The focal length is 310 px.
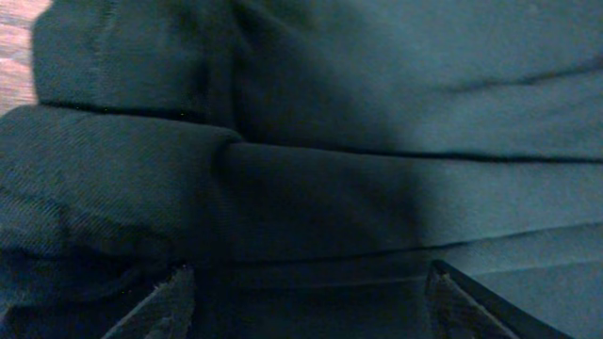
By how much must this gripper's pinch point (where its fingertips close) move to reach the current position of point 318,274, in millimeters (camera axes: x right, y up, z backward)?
(7, -9, -28)

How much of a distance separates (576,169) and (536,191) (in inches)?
1.22

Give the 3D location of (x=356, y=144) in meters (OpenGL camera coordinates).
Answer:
(0.025, 0.012, -0.148)

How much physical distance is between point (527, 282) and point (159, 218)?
6.46 inches

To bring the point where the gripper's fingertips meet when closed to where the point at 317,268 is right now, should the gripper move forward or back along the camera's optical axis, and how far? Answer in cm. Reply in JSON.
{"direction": "forward", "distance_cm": 2.9}

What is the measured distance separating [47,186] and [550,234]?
0.215 metres

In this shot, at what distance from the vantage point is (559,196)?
0.525ft

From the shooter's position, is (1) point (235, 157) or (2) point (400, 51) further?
(2) point (400, 51)

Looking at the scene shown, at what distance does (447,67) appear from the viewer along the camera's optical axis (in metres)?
0.156

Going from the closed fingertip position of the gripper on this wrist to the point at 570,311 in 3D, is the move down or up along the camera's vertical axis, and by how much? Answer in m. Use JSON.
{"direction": "down", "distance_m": 0.033}

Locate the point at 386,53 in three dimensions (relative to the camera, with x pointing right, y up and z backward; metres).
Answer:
(0.041, 0.057, -0.150)

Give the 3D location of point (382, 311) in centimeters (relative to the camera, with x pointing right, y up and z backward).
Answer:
(3.1, -5.7, -12.2)

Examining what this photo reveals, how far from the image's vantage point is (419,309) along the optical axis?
124mm

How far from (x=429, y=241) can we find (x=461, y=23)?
0.114 m

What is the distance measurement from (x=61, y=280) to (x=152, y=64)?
0.081 metres

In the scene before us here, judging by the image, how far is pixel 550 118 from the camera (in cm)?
16.8

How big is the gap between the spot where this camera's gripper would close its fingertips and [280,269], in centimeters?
2.8

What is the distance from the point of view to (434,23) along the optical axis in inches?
6.08

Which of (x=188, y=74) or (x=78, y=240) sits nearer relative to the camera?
(x=78, y=240)

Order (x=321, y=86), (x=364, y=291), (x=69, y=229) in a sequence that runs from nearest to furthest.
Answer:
(x=69, y=229)
(x=364, y=291)
(x=321, y=86)

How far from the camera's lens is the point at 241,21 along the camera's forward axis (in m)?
0.134

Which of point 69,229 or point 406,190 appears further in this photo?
point 406,190

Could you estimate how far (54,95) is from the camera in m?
0.108

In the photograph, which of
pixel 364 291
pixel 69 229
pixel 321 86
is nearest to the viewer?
pixel 69 229

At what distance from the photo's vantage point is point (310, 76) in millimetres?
143

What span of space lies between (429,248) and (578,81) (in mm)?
141

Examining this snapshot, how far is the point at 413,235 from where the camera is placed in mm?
134
